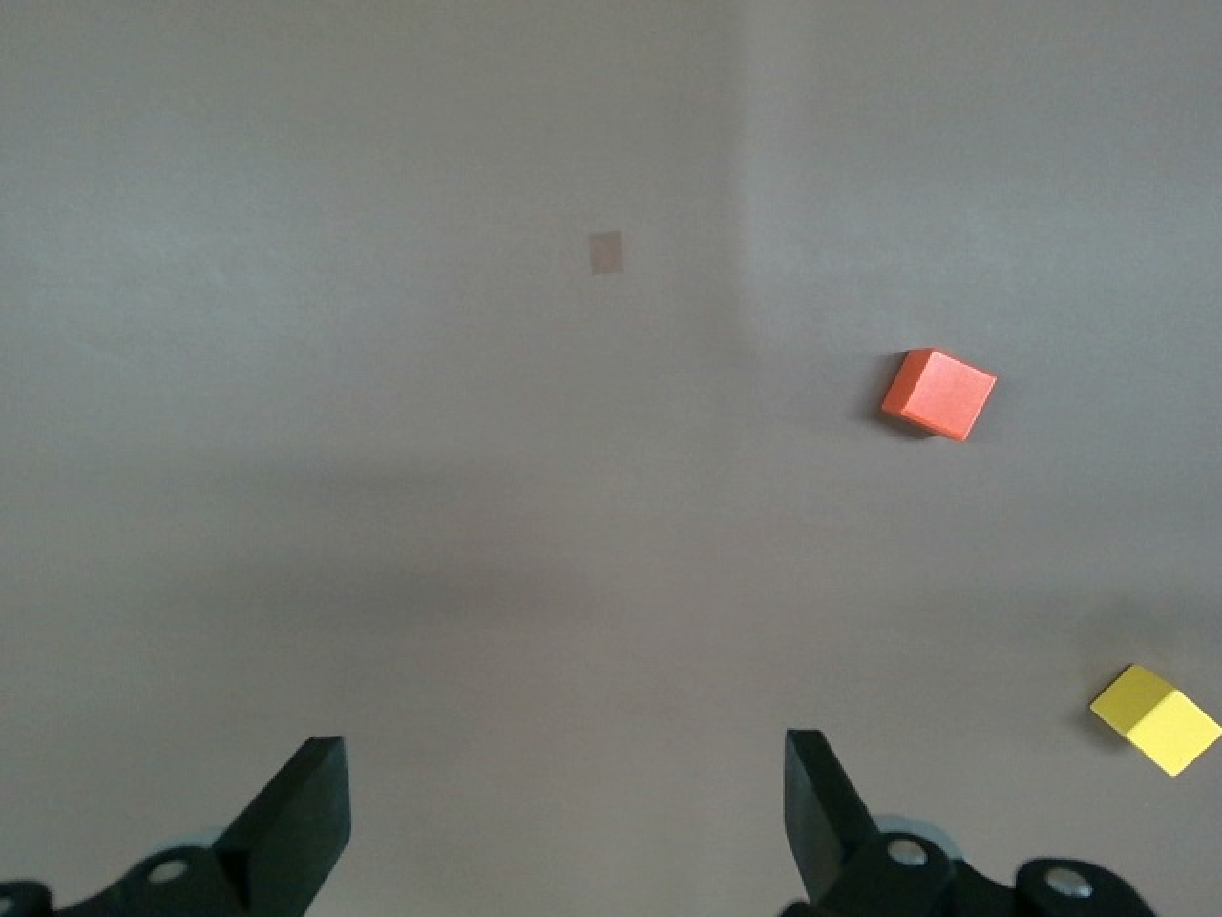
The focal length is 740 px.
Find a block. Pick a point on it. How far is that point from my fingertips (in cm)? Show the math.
Where the fingertips would meet: pixel (570, 747), depth ≈ 16.4 cm
Block: pixel (1138, 705), depth ≈ 53.9 cm
Forward = object depth − fingertip depth = 53.9 − 16.4 = 37.5 cm
Right of the fingertips ≈ 39.4 cm
Down from the fingertips ≈ 11.3 cm
Straight-line distance = √(forward² + right² + down²) = √(37.5² + 39.4² + 11.3²) = 55.6 cm
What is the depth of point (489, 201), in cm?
54.1
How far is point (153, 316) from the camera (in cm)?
56.5
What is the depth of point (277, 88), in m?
0.536
